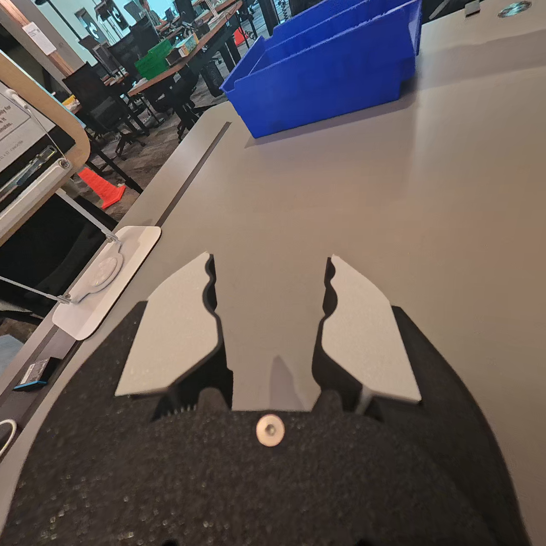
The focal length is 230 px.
Question: Along the viewing direction, how far away is the grey table at 384,206? Answer in cm. Digits only.
Answer: 25

Question: Along the viewing direction, how far away is the orange cone at 103,189? Answer in cm. Digits only.
Answer: 281

Question: Along the viewing direction, how far away is the point at 136,129? Answer in cm. Digits only.
Answer: 410

Question: Along the viewing direction, how far away is the point at 64,103? Answer in cm. Digits only.
Answer: 332

Question: Along the viewing direction, how far away is the point at 100,187? Answer in cm. Digits only.
Answer: 278

